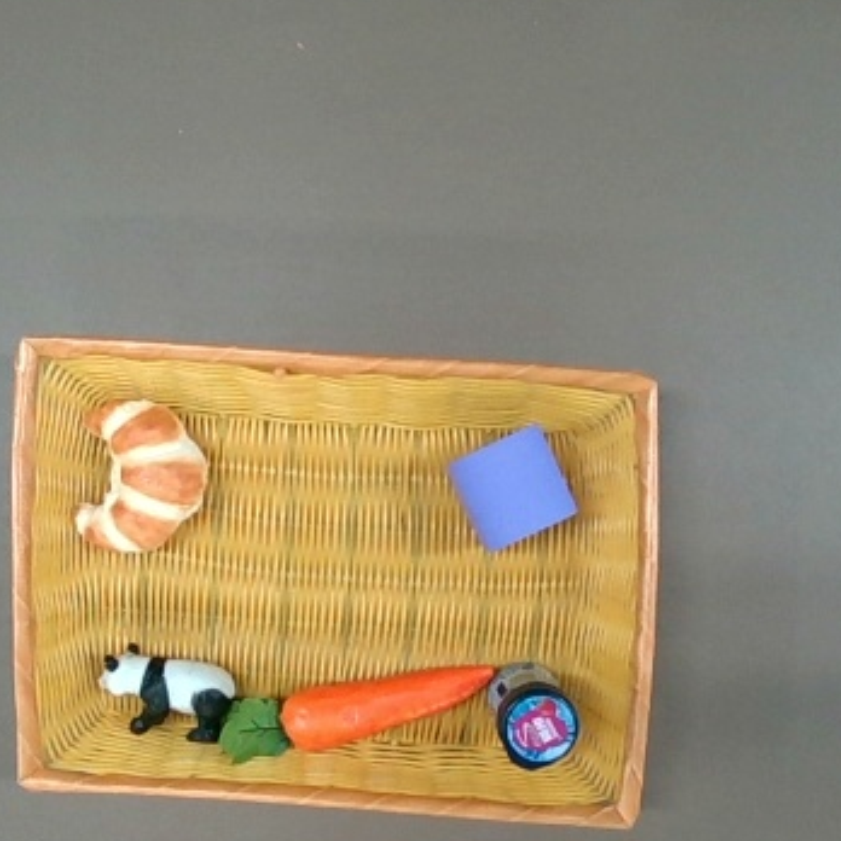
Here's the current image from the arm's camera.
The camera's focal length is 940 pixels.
Looking at the picture, what's the actual width of the basket? -> Approx. 28.1cm
wondering how long the basket is -> Approx. 39.9cm
